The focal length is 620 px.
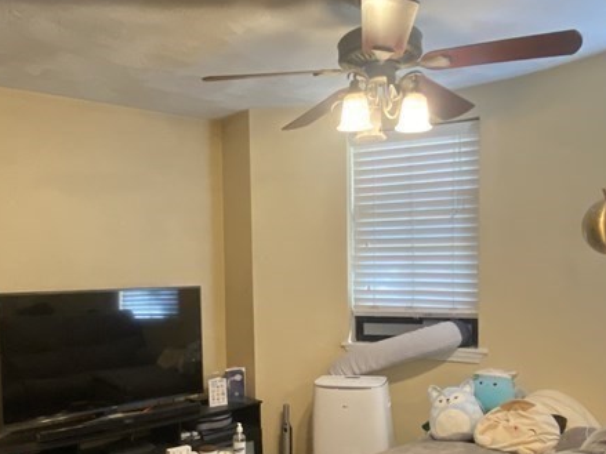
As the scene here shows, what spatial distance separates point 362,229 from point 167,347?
1.44 metres

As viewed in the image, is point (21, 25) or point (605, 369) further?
point (605, 369)

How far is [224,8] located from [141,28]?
393mm

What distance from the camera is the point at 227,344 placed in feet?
13.7

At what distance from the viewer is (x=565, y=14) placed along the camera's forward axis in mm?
2734

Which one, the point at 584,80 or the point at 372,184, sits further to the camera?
the point at 372,184

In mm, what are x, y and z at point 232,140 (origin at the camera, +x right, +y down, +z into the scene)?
(-472, -541, 4165)

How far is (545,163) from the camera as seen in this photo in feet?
11.2

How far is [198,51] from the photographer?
2.95 meters

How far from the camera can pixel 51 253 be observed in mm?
3492

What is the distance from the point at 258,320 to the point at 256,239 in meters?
0.52

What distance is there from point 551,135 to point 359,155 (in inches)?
45.5

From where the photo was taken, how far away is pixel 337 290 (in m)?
3.99

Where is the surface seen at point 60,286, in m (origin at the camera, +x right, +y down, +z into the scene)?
(-1.40, 0.35, 3.51)

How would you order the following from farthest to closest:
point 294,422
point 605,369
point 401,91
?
1. point 294,422
2. point 605,369
3. point 401,91

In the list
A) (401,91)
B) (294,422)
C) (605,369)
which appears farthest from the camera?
(294,422)

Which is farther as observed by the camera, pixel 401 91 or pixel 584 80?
pixel 584 80

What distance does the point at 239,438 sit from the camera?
305 centimetres

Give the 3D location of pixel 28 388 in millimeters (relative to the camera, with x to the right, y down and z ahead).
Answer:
(-1389, 820, 2996)

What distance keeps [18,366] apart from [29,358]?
7 centimetres

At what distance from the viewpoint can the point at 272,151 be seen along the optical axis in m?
4.03

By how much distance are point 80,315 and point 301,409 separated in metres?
1.56

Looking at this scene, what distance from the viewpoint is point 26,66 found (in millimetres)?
3083
